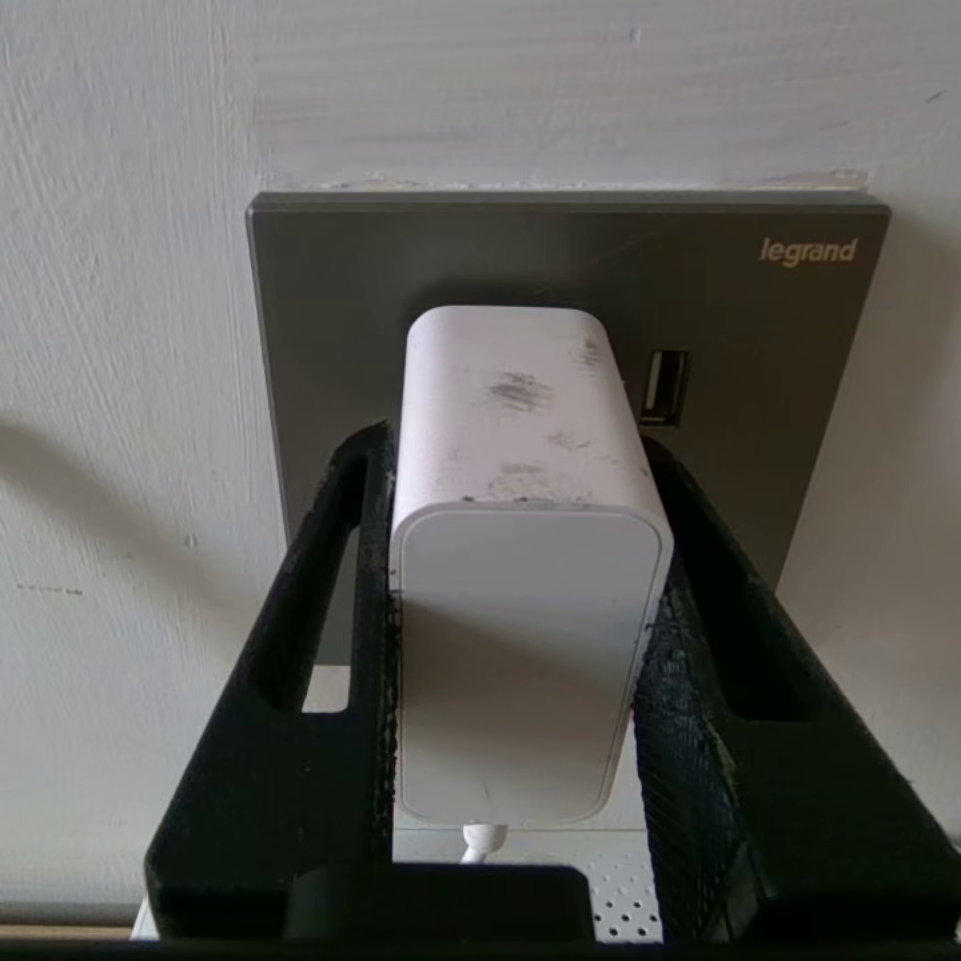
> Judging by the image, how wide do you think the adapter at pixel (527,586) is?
About 0.031 m.
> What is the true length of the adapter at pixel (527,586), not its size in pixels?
close to 0.074 m
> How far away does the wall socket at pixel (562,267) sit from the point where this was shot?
I'd say 0.122 m.
